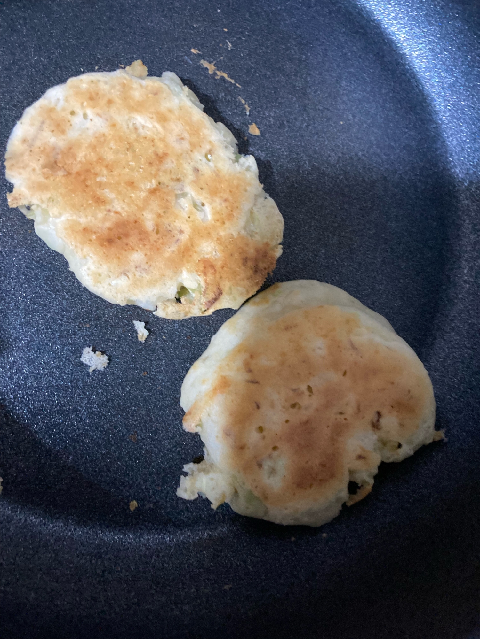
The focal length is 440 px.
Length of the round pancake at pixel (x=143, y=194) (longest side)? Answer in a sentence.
The longest measurement of the round pancake at pixel (x=143, y=194) is around 10.0 centimeters.
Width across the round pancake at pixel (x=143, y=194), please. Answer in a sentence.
Measured across, the round pancake at pixel (x=143, y=194) comes to 7.1 centimeters.
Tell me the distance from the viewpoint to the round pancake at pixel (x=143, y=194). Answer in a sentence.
The z-distance from the camera to the round pancake at pixel (x=143, y=194) is 15.0 centimeters.
